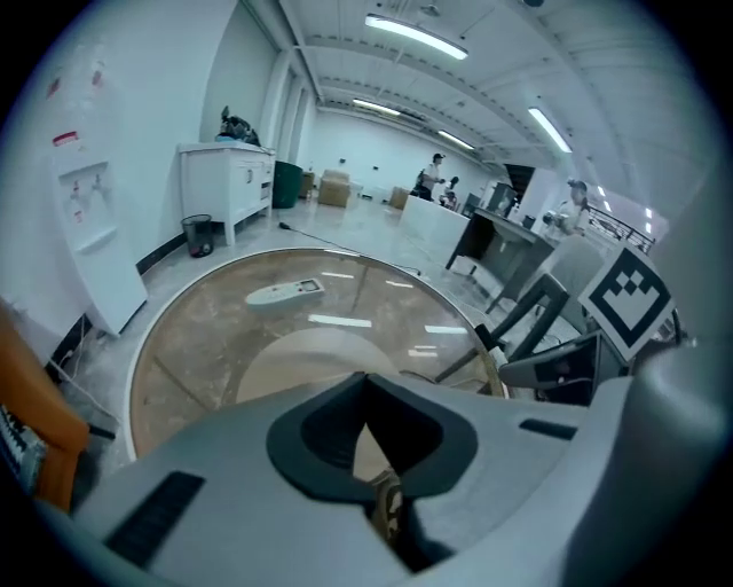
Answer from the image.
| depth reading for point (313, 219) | 2.17 metres |
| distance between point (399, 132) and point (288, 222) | 5.18 metres |
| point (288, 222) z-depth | 1.87 metres |
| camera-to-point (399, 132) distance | 4.28 metres |
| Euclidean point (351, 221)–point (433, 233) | 1.30 metres |
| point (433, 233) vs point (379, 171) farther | point (379, 171) |
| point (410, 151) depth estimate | 4.66 metres |
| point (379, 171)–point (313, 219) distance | 4.24 metres |
